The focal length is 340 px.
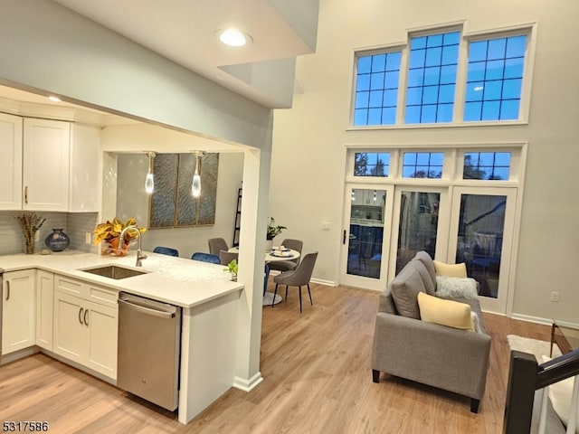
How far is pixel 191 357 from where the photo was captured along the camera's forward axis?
93.4 inches

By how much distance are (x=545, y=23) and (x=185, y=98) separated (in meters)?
5.47

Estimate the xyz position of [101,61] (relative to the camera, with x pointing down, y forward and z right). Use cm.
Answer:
(-70, 152, -84)

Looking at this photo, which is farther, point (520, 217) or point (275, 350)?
point (520, 217)

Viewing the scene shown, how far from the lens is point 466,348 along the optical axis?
2715 mm

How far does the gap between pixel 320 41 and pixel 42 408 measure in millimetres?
6487

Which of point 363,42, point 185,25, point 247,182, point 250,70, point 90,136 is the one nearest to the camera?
point 185,25

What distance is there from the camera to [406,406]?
2783 millimetres

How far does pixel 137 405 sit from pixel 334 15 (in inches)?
257

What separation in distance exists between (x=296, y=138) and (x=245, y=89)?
4.37 meters

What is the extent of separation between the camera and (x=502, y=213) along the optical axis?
5199mm

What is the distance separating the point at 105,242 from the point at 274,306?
2.46 metres

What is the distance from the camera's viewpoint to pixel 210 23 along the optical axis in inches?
59.0

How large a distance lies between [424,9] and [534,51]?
1.78 metres

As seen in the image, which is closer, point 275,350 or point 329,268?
point 275,350

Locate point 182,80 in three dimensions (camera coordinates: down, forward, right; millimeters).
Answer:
(-800, 1987, -626)

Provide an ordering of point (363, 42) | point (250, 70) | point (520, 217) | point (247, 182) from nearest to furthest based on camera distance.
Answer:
point (250, 70), point (247, 182), point (520, 217), point (363, 42)

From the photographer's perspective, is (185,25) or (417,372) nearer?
(185,25)

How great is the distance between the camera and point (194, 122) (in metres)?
2.10

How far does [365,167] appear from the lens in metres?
6.23

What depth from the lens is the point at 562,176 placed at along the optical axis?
15.6 feet

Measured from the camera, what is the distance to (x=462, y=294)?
4277 mm

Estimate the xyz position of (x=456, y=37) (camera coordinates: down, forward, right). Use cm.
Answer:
(-290, 550, 269)
